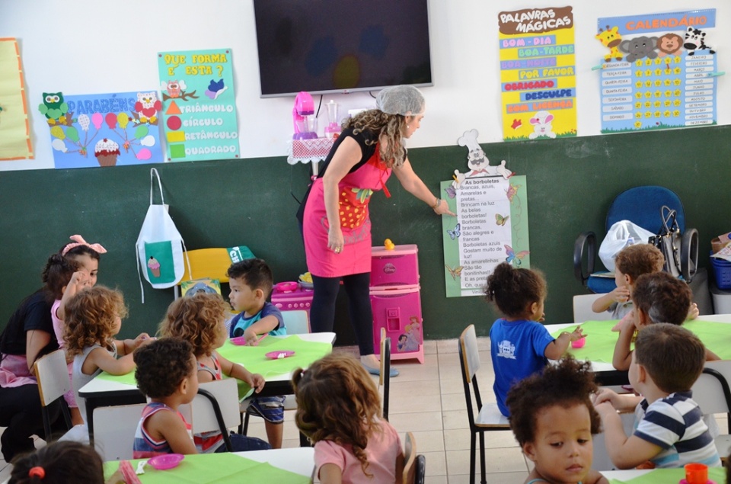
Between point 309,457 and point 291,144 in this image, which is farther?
point 291,144

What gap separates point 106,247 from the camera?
523 centimetres

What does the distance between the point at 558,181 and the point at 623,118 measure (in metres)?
0.55

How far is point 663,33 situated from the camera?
4.84 m

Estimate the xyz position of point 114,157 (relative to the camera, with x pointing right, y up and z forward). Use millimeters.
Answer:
(-1615, 544, 5109)

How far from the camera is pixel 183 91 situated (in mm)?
5023

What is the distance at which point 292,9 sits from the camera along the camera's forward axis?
4.87 meters

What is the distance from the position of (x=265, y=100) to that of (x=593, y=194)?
7.12 feet

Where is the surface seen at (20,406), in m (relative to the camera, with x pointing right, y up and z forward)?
(-1.43, -0.68, 3.29)

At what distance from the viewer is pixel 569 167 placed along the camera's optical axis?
5.01 meters

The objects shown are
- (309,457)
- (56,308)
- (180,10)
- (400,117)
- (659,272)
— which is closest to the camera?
(309,457)

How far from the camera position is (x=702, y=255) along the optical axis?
16.5 ft

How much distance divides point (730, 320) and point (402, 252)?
218 cm

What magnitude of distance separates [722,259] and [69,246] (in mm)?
3706

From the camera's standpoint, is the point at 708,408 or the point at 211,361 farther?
the point at 211,361

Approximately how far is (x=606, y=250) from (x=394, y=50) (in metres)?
1.77

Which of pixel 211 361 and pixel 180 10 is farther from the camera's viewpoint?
pixel 180 10

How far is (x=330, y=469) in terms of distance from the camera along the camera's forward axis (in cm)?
188

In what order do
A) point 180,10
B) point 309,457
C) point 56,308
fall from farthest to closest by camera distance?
point 180,10, point 56,308, point 309,457

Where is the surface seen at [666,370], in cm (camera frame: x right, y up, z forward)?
(74, -31, 194)

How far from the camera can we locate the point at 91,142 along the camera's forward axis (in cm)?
509

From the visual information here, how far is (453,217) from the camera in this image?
201 inches

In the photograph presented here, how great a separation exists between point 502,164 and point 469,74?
0.60 m
